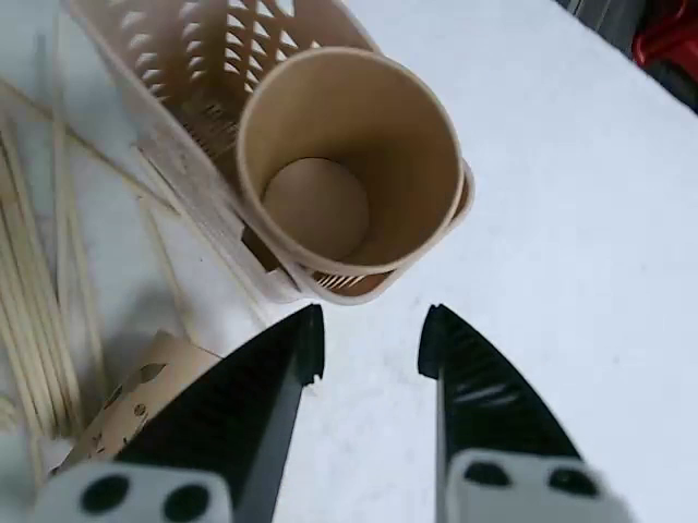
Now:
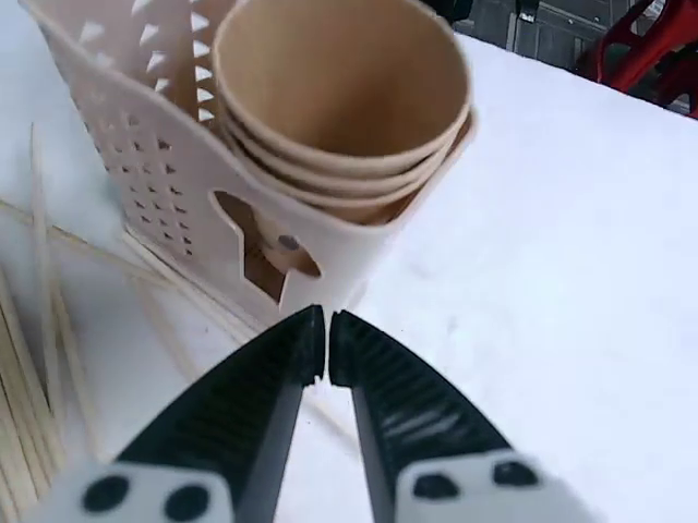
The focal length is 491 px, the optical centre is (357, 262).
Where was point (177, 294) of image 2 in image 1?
[178, 221]
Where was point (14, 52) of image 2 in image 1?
out of view
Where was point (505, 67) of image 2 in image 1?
[553, 32]
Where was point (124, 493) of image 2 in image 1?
on the gripper
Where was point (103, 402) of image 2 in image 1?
[102, 307]
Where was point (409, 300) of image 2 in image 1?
hidden
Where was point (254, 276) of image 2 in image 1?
[248, 243]
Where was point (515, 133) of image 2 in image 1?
[540, 115]
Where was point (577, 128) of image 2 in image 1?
[604, 121]
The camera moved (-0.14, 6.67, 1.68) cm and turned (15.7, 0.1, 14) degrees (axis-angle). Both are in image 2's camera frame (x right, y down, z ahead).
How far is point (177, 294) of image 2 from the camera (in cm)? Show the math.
Same point in image 1: (178, 221)
Lens distortion: small
Corrected for the turn = (178, 221) rotated by (-15.7, -0.1, -14) degrees = (184, 402)
Shift in y = 402 − 294 = 108 px
Pixels from centre = 402 − 262 = 140 px
Depth = (focal length × move down − pixels from centre × move ahead) / shift = (491 × 6.67 − 140 × 1.68) / 108 = (3274.97 − 235.2) / 108 = 3039.77 / 108 = 28.1 cm
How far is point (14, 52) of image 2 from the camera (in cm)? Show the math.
Same point in image 1: out of view, so can't triangulate
Depth ≈ 33.6 cm
